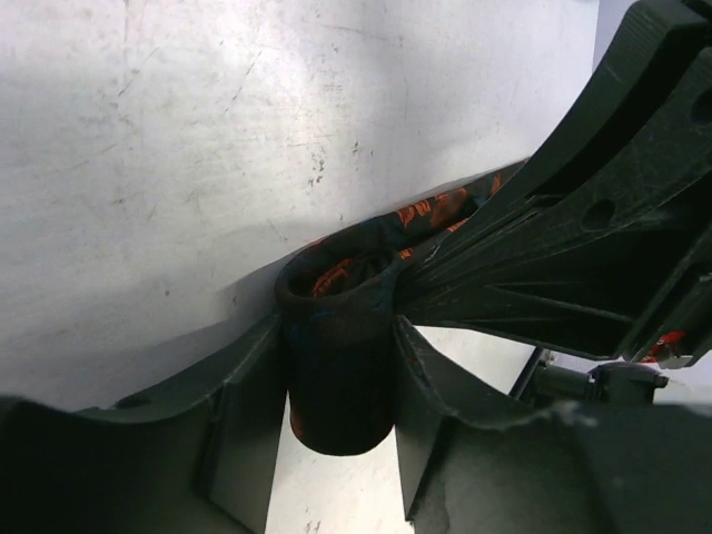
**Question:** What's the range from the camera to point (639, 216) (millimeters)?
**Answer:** 110 mm

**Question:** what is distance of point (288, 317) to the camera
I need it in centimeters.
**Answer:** 13.1 cm

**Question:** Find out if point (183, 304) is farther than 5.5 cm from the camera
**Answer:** yep

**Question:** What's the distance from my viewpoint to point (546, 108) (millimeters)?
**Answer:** 428 mm

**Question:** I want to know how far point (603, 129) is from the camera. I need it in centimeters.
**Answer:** 12.4 cm

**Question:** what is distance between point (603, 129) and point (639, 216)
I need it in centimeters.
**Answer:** 3.1 cm

